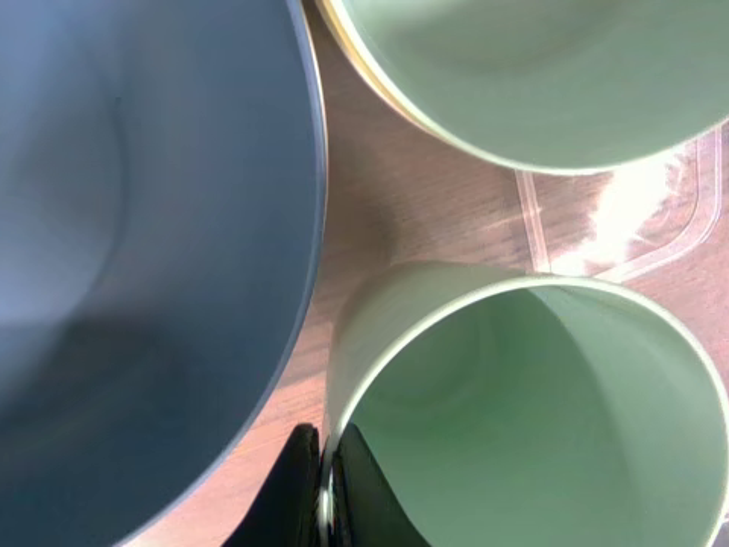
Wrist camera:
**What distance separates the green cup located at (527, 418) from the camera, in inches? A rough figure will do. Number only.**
6

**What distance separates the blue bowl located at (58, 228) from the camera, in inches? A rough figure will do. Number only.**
5

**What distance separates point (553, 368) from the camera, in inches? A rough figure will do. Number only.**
6

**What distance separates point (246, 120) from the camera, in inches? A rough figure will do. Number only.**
4

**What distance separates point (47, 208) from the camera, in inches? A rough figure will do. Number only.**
5

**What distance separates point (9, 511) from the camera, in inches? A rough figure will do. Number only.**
5

